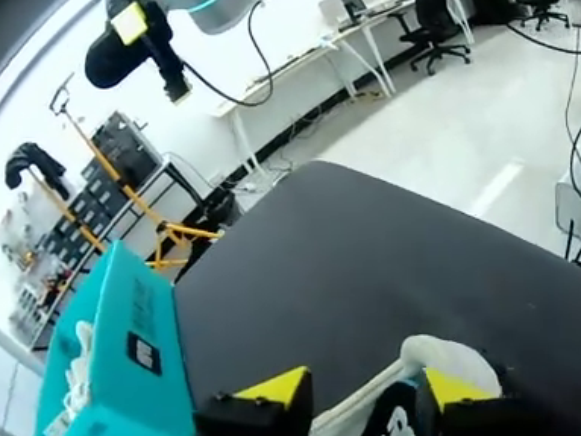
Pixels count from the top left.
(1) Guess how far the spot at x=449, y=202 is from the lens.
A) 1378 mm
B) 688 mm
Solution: A)
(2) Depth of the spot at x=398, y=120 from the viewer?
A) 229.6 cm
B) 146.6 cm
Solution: A)
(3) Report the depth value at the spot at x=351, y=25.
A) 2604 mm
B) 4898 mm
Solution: A)
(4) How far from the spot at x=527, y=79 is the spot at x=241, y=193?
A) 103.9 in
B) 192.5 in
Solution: A)
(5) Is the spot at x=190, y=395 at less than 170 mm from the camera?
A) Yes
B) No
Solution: B)
